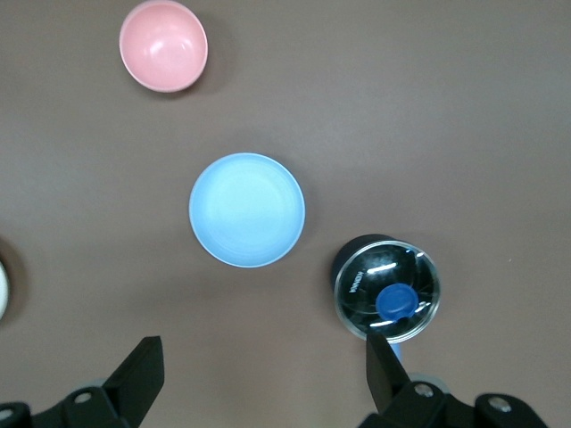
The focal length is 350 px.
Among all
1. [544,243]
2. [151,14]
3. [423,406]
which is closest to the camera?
[423,406]

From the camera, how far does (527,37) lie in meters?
0.582

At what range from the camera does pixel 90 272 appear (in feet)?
2.049

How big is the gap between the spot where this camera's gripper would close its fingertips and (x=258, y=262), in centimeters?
44.7

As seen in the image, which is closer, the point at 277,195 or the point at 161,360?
the point at 161,360

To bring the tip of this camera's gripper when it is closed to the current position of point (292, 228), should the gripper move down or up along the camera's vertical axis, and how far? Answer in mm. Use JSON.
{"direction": "up", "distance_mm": 36}

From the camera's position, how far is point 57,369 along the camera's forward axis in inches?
25.49

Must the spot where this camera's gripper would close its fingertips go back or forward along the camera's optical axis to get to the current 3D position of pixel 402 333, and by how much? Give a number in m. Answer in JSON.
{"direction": "forward", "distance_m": 0.381}

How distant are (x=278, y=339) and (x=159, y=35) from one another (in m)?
0.569

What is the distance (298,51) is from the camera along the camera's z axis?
58.5 cm

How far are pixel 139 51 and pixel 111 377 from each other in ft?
1.904

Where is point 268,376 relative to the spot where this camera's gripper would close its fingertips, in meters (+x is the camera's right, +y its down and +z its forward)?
(-0.026, 0.245, 0.484)

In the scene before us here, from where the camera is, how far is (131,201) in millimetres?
614

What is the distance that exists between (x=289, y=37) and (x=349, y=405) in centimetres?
68.1

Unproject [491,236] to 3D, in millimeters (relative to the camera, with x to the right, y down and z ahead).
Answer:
(370, 39, 623)

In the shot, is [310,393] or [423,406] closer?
[423,406]

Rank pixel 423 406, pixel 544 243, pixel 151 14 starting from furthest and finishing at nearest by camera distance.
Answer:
pixel 544 243 > pixel 151 14 > pixel 423 406

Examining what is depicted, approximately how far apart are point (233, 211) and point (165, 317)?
0.769 feet

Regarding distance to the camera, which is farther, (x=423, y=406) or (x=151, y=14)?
(x=151, y=14)

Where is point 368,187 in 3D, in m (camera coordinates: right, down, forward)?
(0.144, -0.049, 0.613)

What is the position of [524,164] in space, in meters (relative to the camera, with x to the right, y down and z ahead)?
(0.420, -0.091, 0.608)

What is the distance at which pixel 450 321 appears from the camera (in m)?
0.642

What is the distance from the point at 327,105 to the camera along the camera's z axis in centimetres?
59.6

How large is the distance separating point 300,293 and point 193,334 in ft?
0.697

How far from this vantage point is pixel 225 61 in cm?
58.7

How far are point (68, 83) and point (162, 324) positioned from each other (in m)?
0.456

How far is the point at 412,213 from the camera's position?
618 millimetres
